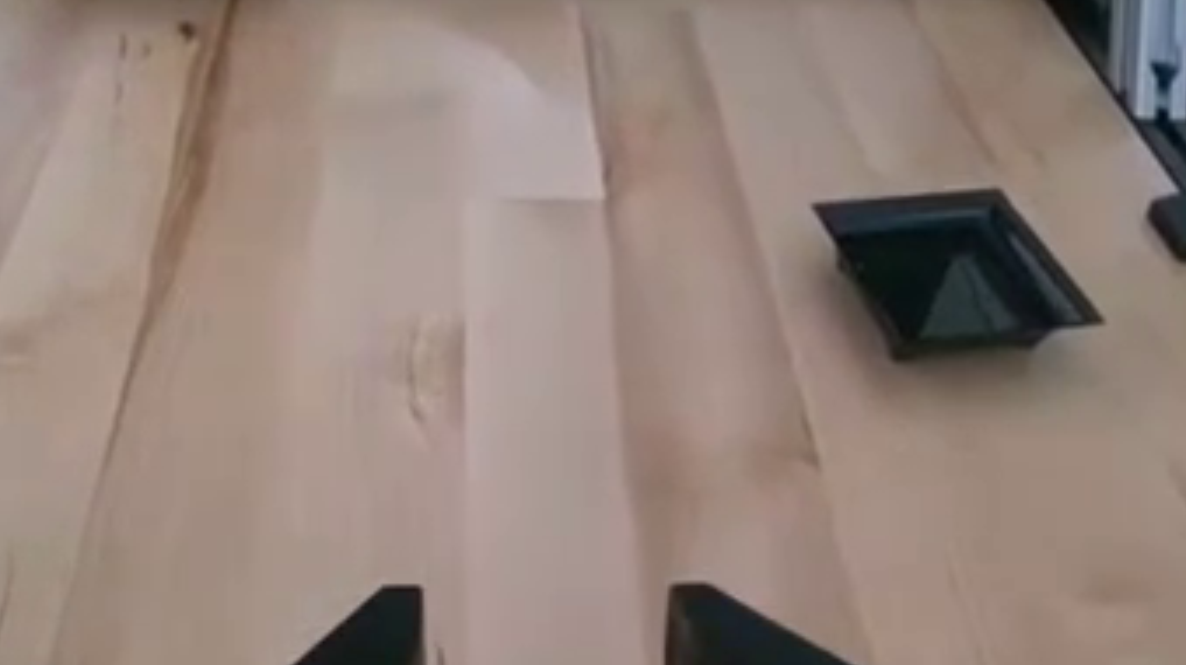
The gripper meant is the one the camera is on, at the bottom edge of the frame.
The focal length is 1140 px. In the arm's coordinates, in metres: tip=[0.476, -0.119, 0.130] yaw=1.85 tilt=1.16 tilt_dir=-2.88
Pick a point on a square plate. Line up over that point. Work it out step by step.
Square plate: pixel (956, 271)
Spot straight below the gripper: below the image
Gap right in the image ≈ 0.140 m
Gap up in the image ≈ 0.208 m
Image right, in the arm's axes = (cos(yaw), sin(yaw)) = (cos(1.85), sin(1.85)) = (-0.276, 0.961)
Image up, in the arm's axes = (-sin(yaw), cos(yaw)) = (-0.961, -0.276)
Move = gap right × image right + gap up × image up = 0.140 × (-0.276, 0.961) + 0.208 × (-0.961, -0.276) = (-0.239, 0.077) m
Target = tip + move = (0.476, -0.119) + (-0.239, 0.077) = (0.237, -0.042) m
Length of the move = √((-0.239)² + 0.077²) = 0.251 m
Lined up to begin with (within 0.02 m)? 0.251 ≥ 0.02, so no
